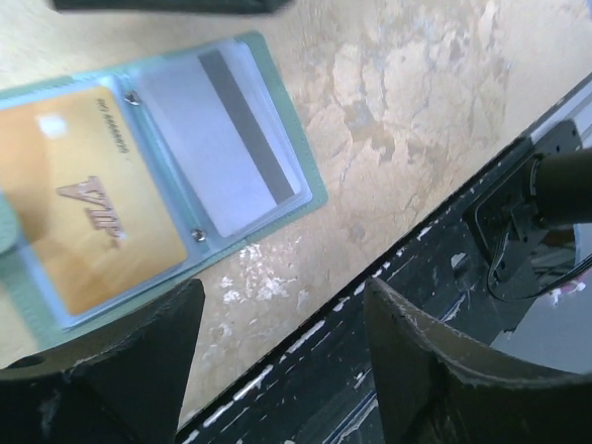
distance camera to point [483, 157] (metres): 0.33
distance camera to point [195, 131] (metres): 0.20
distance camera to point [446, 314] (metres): 0.28
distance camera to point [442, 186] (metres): 0.30
